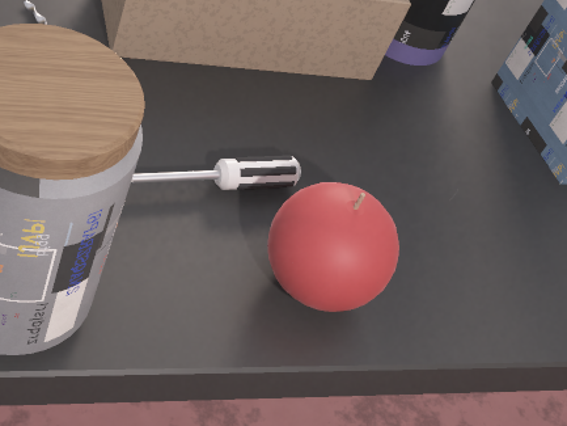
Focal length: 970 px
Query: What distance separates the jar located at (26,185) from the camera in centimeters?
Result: Close to 35.5 cm.
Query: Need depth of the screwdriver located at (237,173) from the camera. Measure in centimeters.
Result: It's about 54.4 cm away.
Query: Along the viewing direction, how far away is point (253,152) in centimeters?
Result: The depth is 58.3 cm.
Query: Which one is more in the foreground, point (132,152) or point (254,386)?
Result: I'd say point (132,152).
